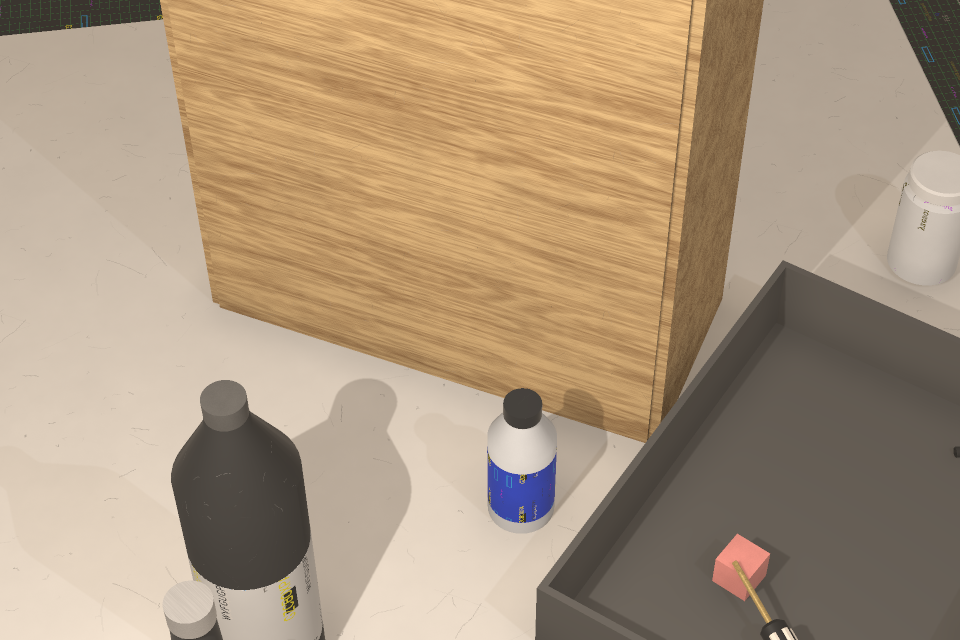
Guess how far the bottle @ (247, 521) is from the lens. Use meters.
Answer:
1.18
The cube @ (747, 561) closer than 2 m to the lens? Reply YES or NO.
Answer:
YES
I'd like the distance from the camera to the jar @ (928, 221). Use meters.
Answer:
1.57
